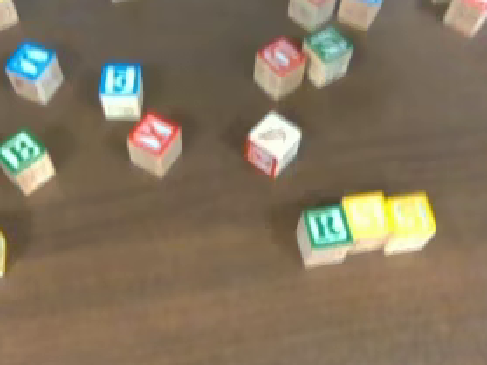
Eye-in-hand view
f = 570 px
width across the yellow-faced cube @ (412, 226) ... 3.4 cm
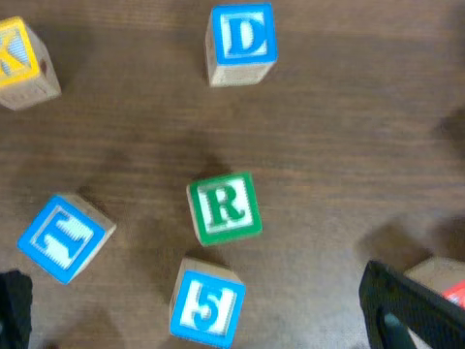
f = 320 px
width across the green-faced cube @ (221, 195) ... 3.1 cm
